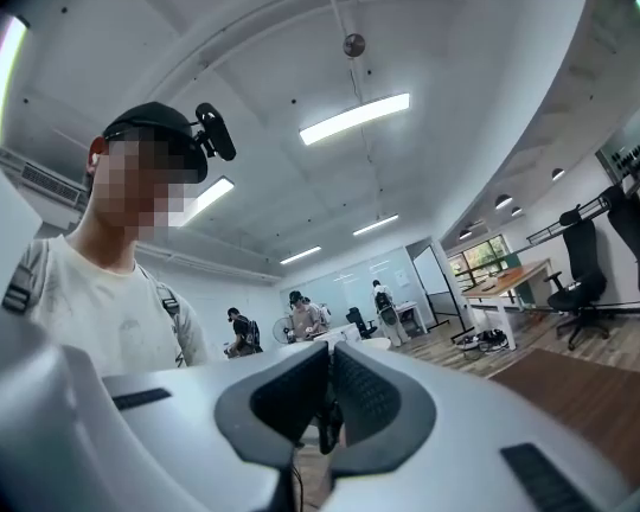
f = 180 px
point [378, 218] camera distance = 5.52 m
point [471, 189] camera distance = 2.48 m
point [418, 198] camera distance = 4.99 m
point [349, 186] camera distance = 3.88 m
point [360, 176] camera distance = 3.63 m
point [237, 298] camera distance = 4.99 m
